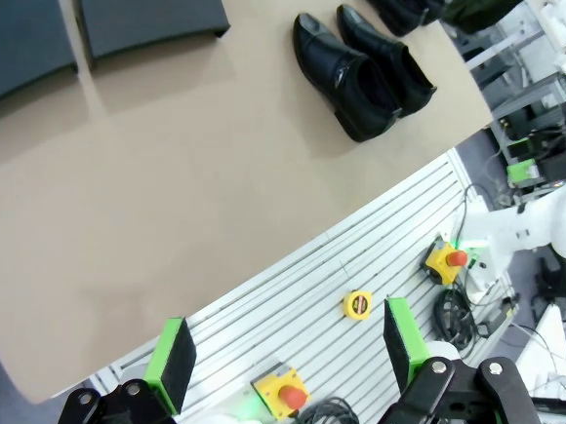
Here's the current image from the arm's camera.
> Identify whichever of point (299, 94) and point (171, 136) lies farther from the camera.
Point (299, 94).
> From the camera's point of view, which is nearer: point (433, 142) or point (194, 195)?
Point (194, 195).
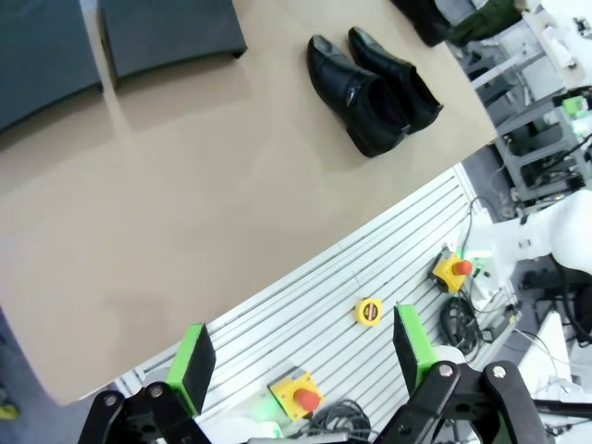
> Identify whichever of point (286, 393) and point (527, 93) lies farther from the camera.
Point (527, 93).
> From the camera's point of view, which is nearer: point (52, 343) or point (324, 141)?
Point (52, 343).
